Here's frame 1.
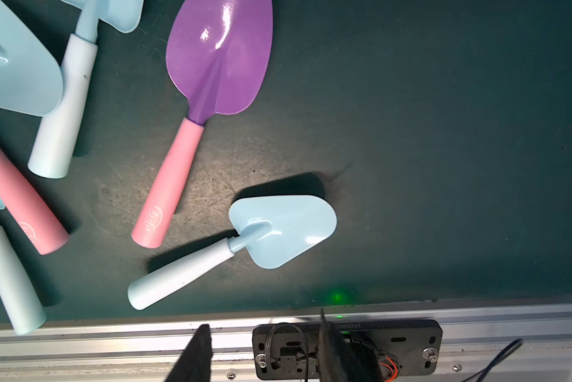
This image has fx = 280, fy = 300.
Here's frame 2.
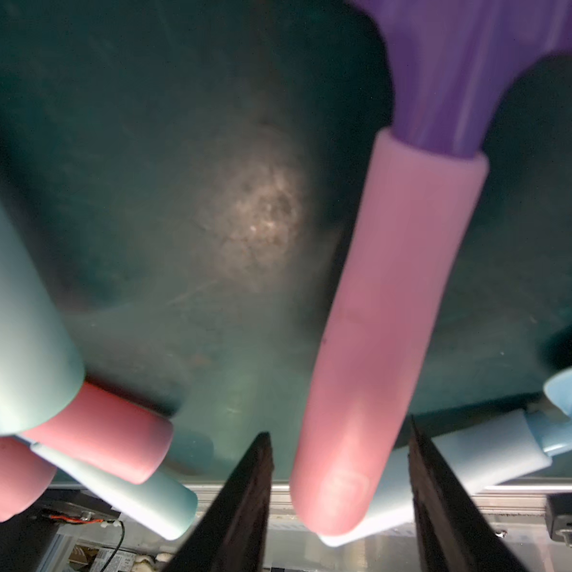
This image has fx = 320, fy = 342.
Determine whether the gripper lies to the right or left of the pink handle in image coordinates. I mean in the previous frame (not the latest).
right
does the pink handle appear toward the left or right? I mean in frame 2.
right
